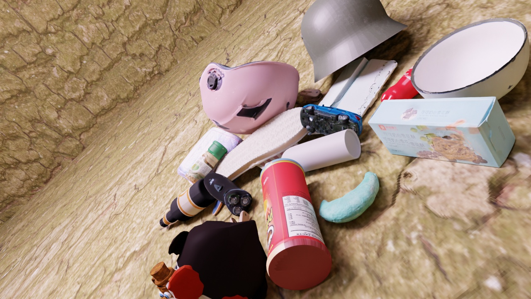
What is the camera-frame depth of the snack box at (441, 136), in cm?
52.0
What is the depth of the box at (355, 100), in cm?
77.3
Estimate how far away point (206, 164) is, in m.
0.867
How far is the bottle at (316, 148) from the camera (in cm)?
70.1
